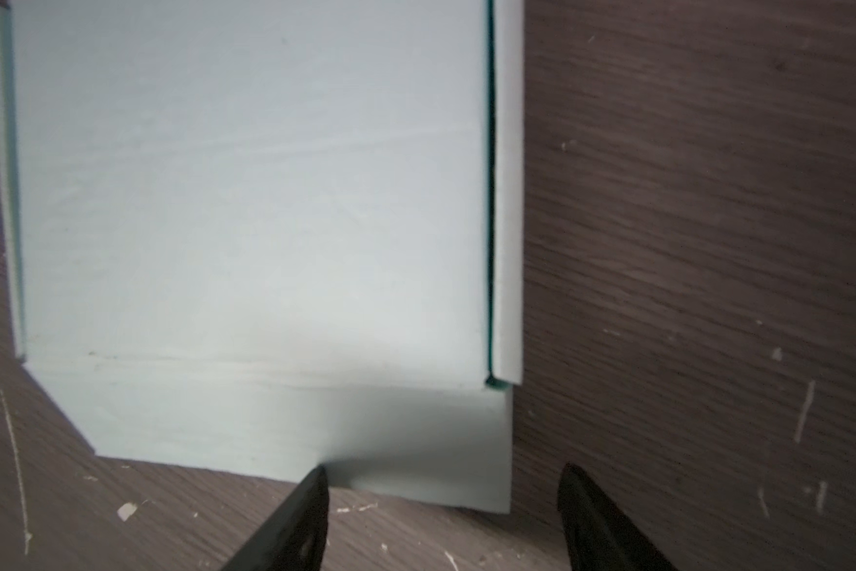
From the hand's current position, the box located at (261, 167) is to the left.
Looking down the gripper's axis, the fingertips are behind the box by twelve millimetres.
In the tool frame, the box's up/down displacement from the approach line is seventy-nine millimetres up.
